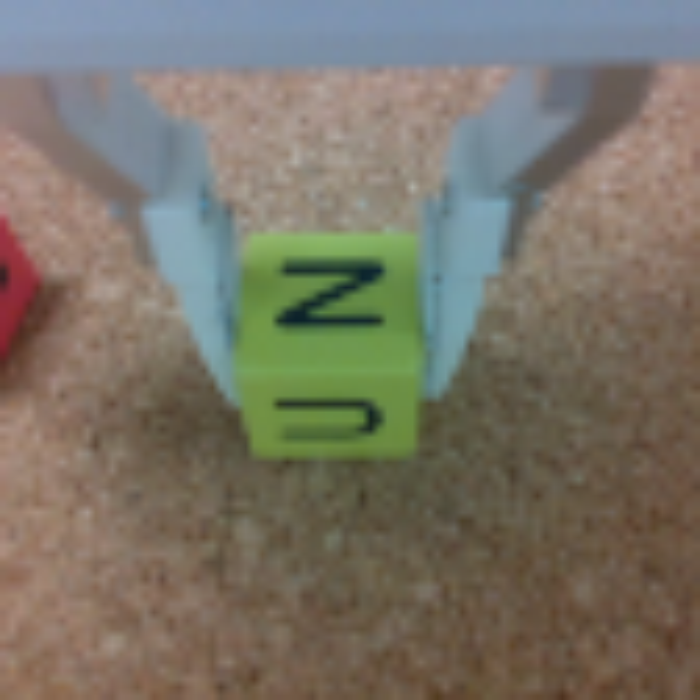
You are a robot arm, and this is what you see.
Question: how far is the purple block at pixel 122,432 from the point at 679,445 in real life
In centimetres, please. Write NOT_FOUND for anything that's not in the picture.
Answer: NOT_FOUND

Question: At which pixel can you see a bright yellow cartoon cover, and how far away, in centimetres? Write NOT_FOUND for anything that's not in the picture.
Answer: NOT_FOUND

